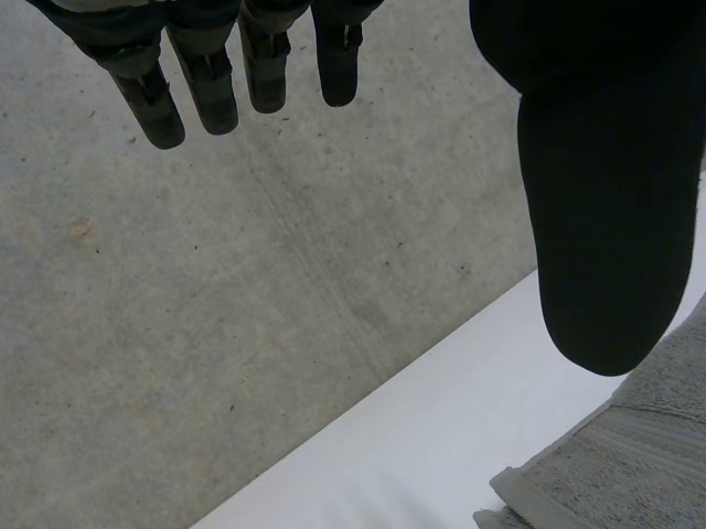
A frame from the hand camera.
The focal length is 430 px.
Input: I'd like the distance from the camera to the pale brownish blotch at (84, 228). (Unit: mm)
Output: 569
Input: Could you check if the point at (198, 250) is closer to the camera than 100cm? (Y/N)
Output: Y.
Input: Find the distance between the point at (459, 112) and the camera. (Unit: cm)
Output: 76.4
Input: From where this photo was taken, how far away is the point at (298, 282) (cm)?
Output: 64.8
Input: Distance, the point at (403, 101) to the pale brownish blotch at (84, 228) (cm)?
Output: 52.4
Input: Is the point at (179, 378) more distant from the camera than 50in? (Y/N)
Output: N.
